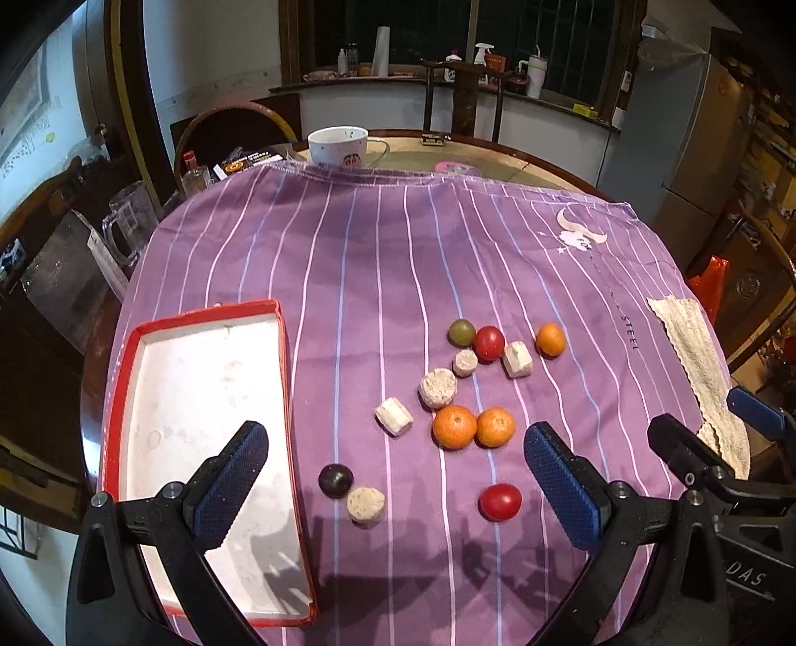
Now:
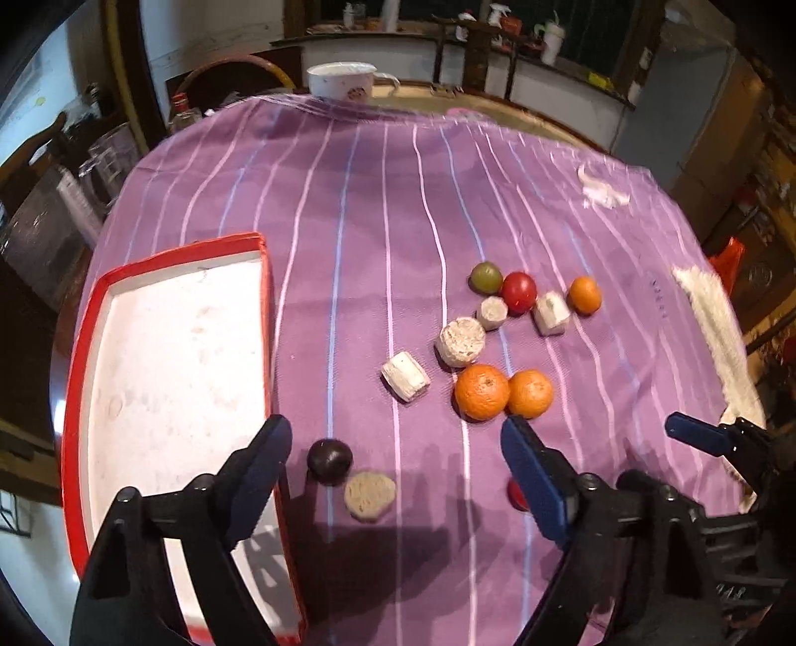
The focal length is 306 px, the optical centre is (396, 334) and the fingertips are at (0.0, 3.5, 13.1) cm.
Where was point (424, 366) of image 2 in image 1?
[408, 408]
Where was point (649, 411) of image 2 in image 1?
[615, 435]
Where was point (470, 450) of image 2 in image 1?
[446, 473]
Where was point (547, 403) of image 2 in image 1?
[508, 434]
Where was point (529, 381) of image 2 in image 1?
[491, 417]
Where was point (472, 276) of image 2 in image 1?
[450, 332]
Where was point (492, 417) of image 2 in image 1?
[464, 447]
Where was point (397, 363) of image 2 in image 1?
[386, 406]
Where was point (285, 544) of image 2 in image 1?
[303, 548]
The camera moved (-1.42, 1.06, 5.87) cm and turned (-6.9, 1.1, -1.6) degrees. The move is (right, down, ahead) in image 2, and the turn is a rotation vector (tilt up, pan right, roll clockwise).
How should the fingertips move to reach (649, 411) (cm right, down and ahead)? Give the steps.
Match in image 1: (615, 435)
Lens distortion: too large to triangulate
Depth by eye: about 20.4 cm
Right of the camera: about 23.5 cm
Down from the camera: about 7.2 cm
From the fingertips = (right, down, depth) - fingertips = (23.5, 7.2, 20.4) - (0.0, 3.5, 13.1) = (23.5, 3.7, 7.3) cm
Between the fingers? no
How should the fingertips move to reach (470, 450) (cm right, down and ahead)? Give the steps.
Match in image 1: (446, 473)
Lens distortion: small
With the camera's turn undone = (446, 473) rotated by (6.9, -1.1, 1.6) degrees = (435, 432)
Disparity in x = 435 - 470 = -35 px
Pixels from centre = 435 - 396 = 39 px
Depth = (focal length * move right - pixels from centre * move ahead) / disparity = (306 * (-1.42) - 39 * 5.87) / (-35) = (-434.52 - 228.93) / (-35) = -663.45 / (-35) = 19.0 cm
Right of the camera: about 5.0 cm
Down from the camera: about 7.8 cm
From the fingertips = (right, down, depth) - fingertips = (5.0, 7.8, 19.0) - (0.0, 3.5, 13.1) = (5.0, 4.3, 5.9) cm
Between the fingers? no
